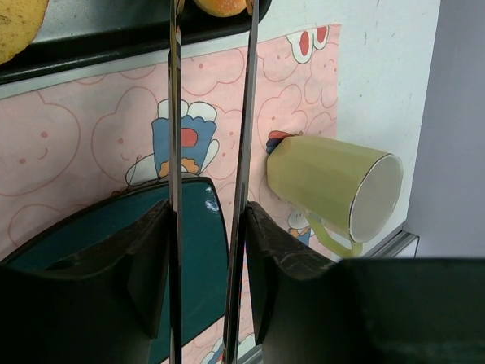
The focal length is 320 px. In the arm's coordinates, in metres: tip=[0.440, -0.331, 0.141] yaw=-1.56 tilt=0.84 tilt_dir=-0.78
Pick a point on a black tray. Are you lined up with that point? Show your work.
Black tray: at (97, 24)
Going straight down, the gripper lands at: (115, 153)
Gap right in the image: about -0.004 m
Gap up in the image: about 0.088 m
Image right, in the arm's axes = (cos(yaw), sin(yaw)) = (cos(-1.56), sin(-1.56)) = (0.011, -1.000)
Image up, in the arm's axes = (-sin(yaw), cos(yaw)) = (1.000, 0.011)
Move = gap right * image right + gap up * image up = -0.004 * (0.011, -1.000) + 0.088 * (1.000, 0.011) = (0.088, 0.005) m
Goal = tip + move = (0.440, -0.331) + (0.088, 0.005) = (0.528, -0.326) m
Length of the move = sqrt(0.088^2 + 0.005^2) = 0.088 m
Lined up (within 0.02 m)? 0.088 >= 0.02, so no
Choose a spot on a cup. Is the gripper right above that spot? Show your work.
Cup: at (344, 185)
Going straight down, the gripper lands at: (115, 153)
Gap right in the image: about 0.148 m
Gap up in the image: about -0.031 m
Image right, in the arm's axes = (cos(yaw), sin(yaw)) = (cos(-1.56), sin(-1.56)) = (0.011, -1.000)
Image up, in the arm's axes = (-sin(yaw), cos(yaw)) = (1.000, 0.011)
Move = gap right * image right + gap up * image up = 0.148 * (0.011, -1.000) + (-0.031) * (1.000, 0.011) = (-0.029, -0.148) m
Goal = tip + move = (0.440, -0.331) + (-0.029, -0.148) = (0.411, -0.479) m
Length of the move = sqrt((-0.029)^2 + (-0.148)^2) = 0.151 m
Lined up (within 0.02 m)? 0.151 >= 0.02, so no
